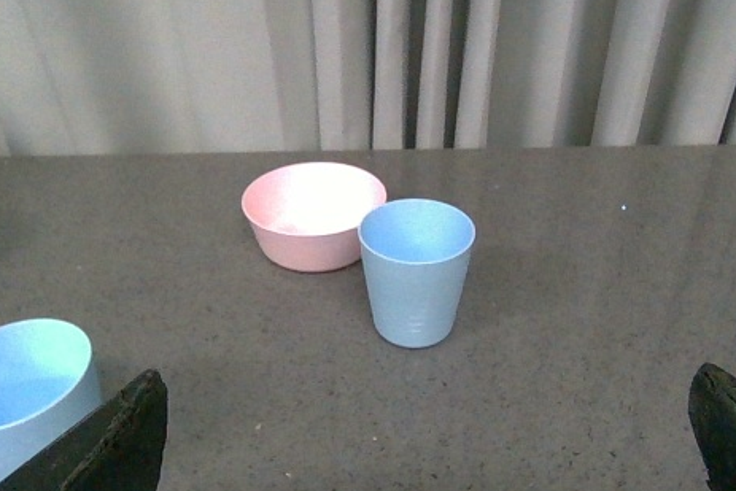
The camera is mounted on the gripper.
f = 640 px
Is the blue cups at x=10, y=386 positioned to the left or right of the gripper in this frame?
The blue cups at x=10, y=386? left.

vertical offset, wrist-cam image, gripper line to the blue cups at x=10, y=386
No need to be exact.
Around 18 cm down, I think.

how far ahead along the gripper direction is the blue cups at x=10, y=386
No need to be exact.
19 cm or so.

